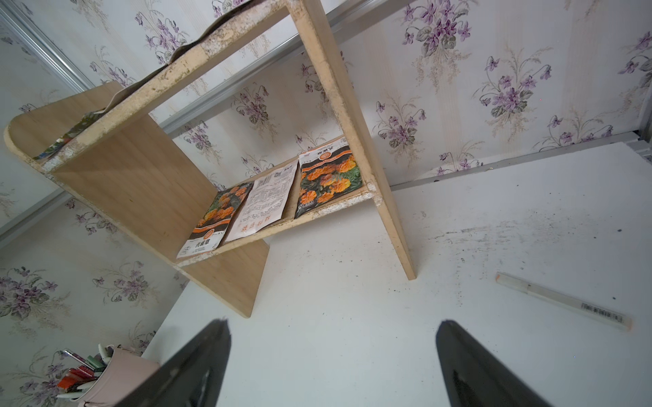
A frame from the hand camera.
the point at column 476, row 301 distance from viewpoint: 35.1 centimeters
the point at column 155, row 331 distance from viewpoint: 70.9 centimeters
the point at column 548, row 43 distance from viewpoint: 40.0 centimeters
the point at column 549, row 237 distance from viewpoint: 36.7 centimeters
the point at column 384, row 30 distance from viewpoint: 43.9 centimeters
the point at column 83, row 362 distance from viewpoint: 49.0 centimeters
